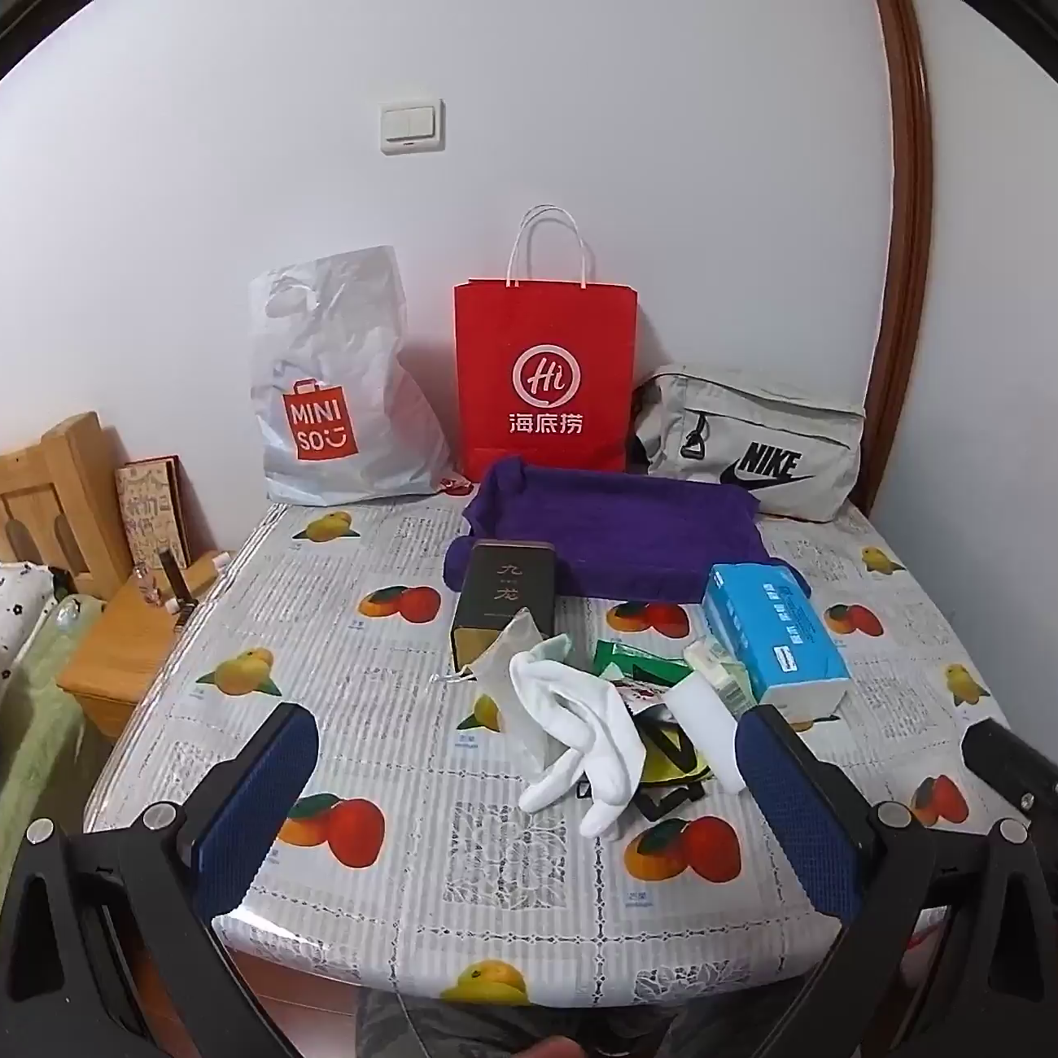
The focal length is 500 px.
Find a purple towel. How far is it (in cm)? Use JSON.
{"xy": [633, 538], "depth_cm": 58.8}
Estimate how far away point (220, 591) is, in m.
0.491
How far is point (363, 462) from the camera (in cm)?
58.0
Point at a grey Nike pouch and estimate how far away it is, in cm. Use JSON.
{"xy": [706, 424], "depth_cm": 62.3}
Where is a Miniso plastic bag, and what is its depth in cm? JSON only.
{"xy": [348, 427], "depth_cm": 54.4}
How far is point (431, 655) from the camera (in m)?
0.436
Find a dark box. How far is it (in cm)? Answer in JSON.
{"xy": [511, 574], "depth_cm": 43.0}
